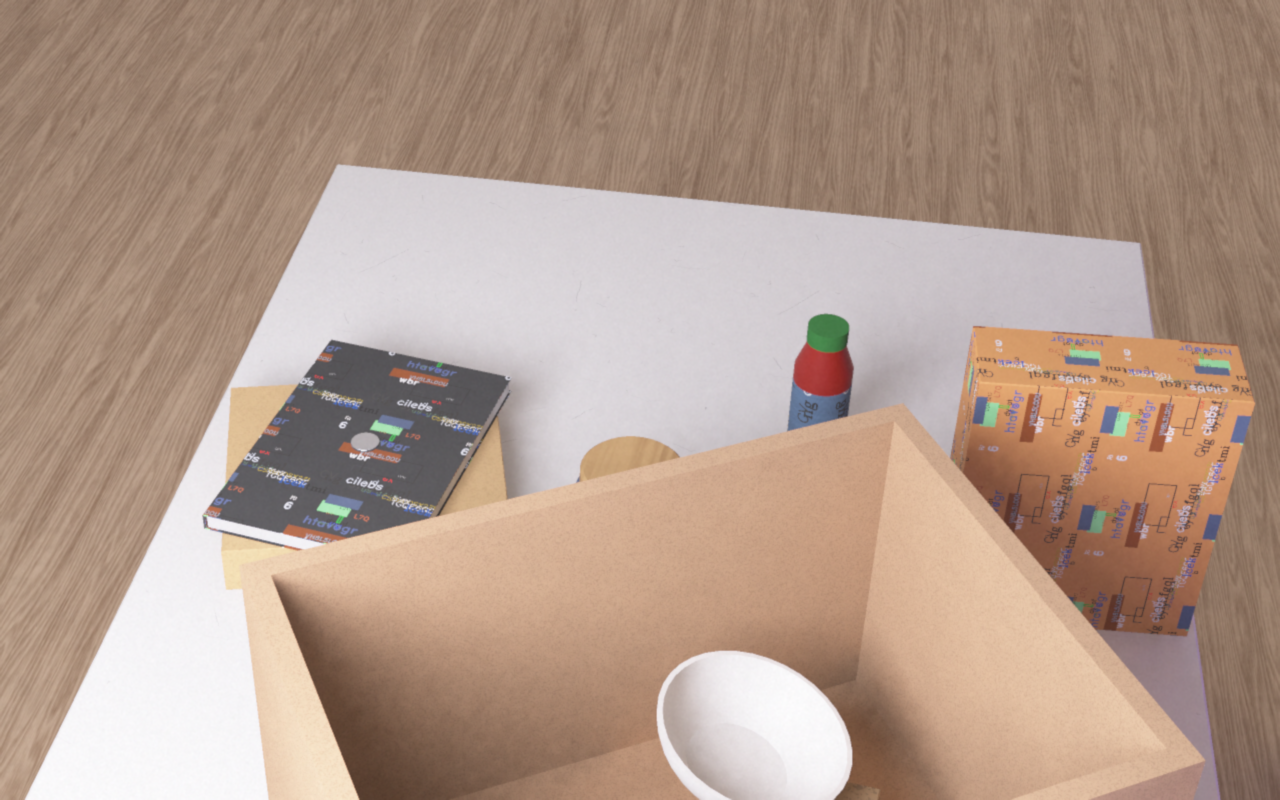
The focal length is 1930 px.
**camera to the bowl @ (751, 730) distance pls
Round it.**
Around 4 feet.

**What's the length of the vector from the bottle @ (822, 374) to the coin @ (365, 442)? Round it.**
Around 1 foot.

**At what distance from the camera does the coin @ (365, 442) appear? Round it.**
Around 4 feet.

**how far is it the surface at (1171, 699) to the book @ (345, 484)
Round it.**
Around 2 feet.

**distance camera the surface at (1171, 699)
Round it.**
Around 4 feet.

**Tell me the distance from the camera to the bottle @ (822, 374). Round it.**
Around 5 feet.

